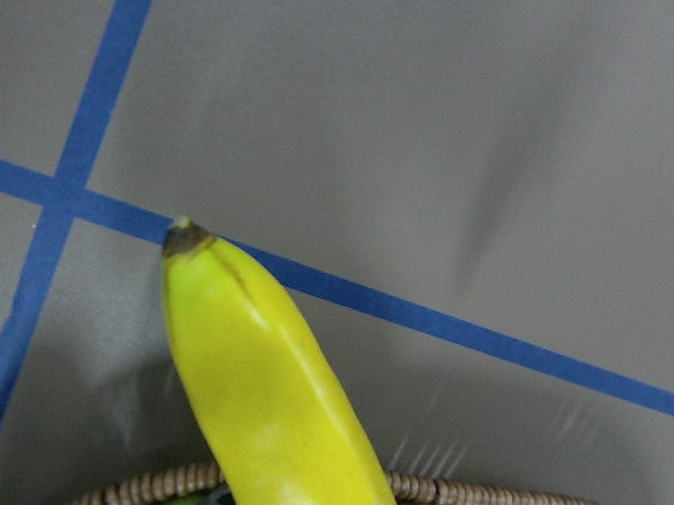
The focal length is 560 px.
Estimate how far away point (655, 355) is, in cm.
24.0
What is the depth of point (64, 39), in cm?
16.9
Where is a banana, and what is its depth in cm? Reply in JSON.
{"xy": [283, 431], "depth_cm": 13.9}
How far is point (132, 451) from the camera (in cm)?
20.6
